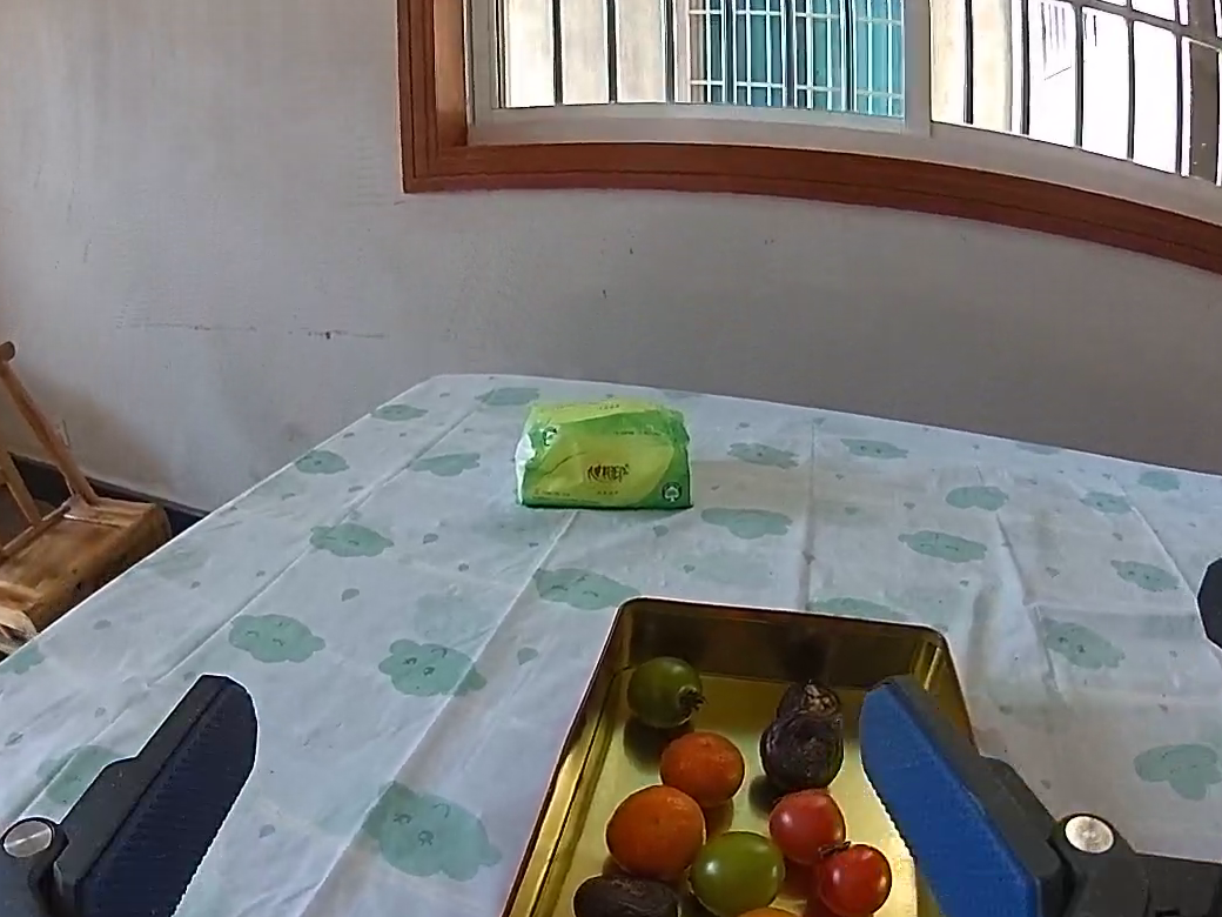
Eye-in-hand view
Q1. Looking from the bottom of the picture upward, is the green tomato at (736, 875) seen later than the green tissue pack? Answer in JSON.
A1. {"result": "no"}

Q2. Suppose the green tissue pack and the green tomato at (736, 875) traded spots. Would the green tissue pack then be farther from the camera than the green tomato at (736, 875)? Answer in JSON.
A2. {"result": "no"}

